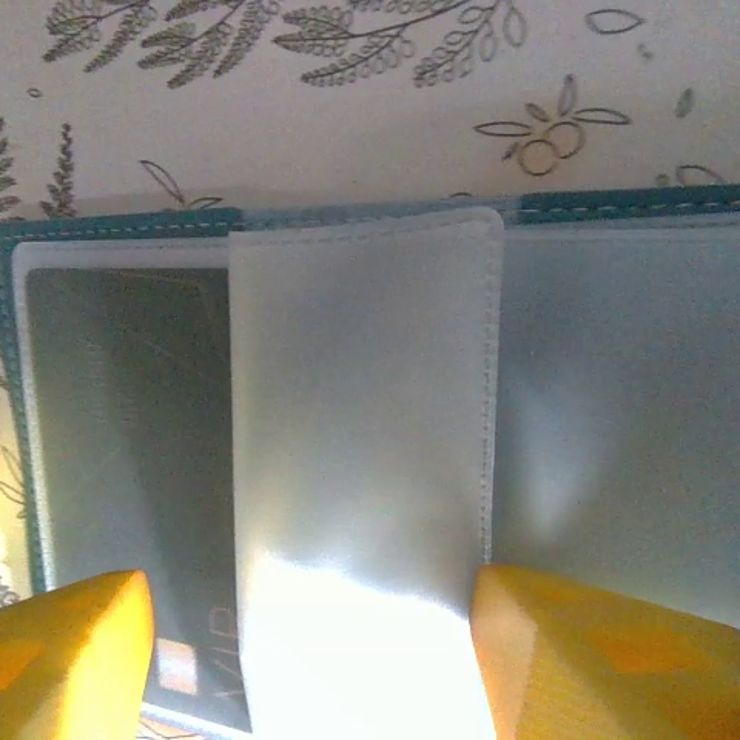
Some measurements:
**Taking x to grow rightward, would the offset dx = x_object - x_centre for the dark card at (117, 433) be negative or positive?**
negative

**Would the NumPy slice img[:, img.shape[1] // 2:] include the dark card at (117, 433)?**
no

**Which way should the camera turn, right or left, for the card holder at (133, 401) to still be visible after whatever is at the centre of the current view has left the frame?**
left

